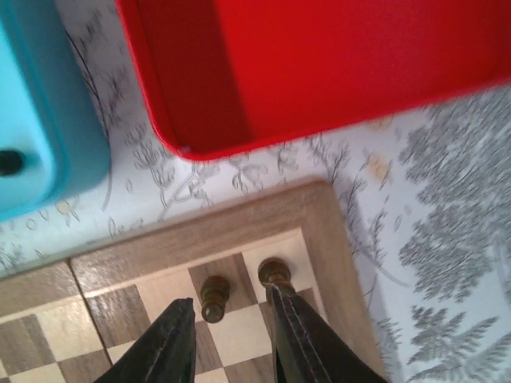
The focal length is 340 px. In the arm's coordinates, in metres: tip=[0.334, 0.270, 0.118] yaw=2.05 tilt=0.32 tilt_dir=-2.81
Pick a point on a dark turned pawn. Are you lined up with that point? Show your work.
Dark turned pawn: at (1, 163)
Going straight down, the gripper lands at: (234, 239)
Error right in the image ≈ -0.124 m
Error up in the image ≈ 0.041 m
Image right, in the arm's axes = (cos(yaw), sin(yaw)) = (cos(2.05), sin(2.05)) = (-0.461, 0.887)
Image up, in the arm's axes = (-sin(yaw), cos(yaw)) = (-0.887, -0.461)
Move = error right * image right + error up * image up = -0.124 * (-0.461, 0.887) + 0.041 * (-0.887, -0.461) = (0.021, -0.129) m
Goal = tip + move = (0.334, 0.270) + (0.021, -0.129) = (0.355, 0.141) m
Distance to move = sqrt(0.021^2 + (-0.129)^2) = 0.131 m
Lined up (within 0.02 m)? 0.131 >= 0.02, so no
